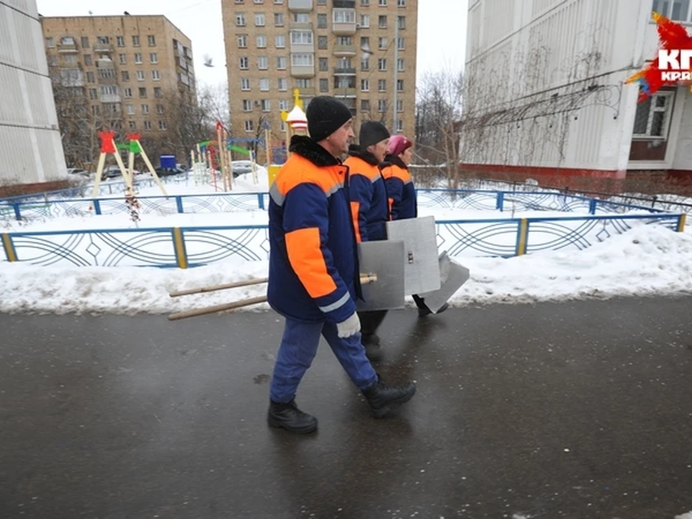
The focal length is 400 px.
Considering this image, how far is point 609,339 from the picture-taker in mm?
3525

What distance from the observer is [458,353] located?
335 centimetres

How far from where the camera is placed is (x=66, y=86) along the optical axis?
112 feet

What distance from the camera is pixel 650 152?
47.8ft

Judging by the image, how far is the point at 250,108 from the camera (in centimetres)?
4195

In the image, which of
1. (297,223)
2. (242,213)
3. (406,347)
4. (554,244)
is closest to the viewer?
(297,223)

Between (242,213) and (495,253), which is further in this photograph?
(242,213)

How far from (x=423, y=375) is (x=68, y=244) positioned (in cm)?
728

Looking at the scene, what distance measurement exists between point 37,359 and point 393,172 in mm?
3438

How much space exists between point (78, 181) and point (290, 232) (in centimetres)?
2337

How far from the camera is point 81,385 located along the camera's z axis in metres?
3.05

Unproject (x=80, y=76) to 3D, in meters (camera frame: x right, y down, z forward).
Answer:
(-30.19, -20.85, 46.20)

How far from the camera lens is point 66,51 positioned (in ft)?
157

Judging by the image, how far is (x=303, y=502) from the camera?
6.42 ft

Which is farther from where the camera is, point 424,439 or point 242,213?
point 242,213

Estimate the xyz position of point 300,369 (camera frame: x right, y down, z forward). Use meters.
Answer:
(-0.27, 0.65, 2.40)

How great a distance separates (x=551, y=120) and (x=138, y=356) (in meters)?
17.7

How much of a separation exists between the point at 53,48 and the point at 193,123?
2282 cm

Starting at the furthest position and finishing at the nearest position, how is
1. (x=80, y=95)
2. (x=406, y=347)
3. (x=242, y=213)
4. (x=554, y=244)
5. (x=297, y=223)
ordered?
(x=80, y=95)
(x=242, y=213)
(x=554, y=244)
(x=406, y=347)
(x=297, y=223)

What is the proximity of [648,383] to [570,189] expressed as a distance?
1179 centimetres

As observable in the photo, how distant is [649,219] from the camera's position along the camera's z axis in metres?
6.37

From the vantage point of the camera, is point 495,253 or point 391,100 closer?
point 495,253

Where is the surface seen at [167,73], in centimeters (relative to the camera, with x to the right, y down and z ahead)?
(-2174, -2272, 4933)
